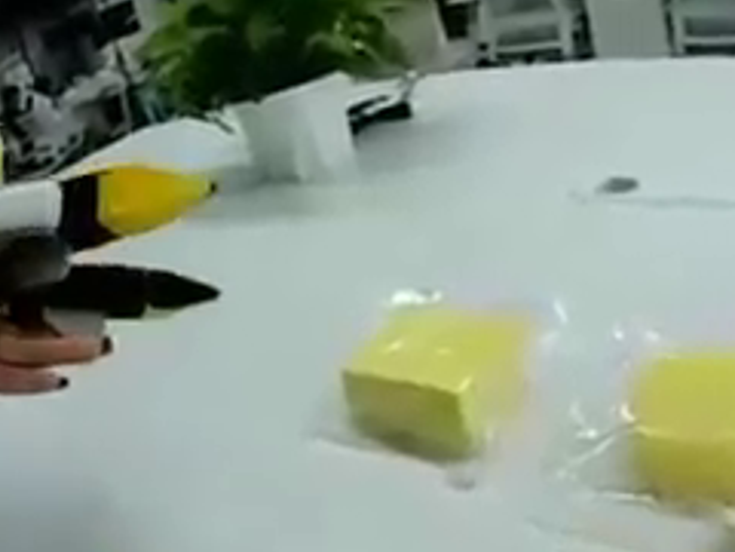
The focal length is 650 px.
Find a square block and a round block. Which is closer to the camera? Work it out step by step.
Square block: at (439, 375), depth ≈ 34.2 cm
Round block: at (708, 421), depth ≈ 25.8 cm
Depths: 25.8 < 34.2
Closer: round block
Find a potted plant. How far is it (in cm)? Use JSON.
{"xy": [277, 47], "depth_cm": 73.9}
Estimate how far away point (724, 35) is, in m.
2.577
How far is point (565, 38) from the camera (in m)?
3.036
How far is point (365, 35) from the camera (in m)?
0.810
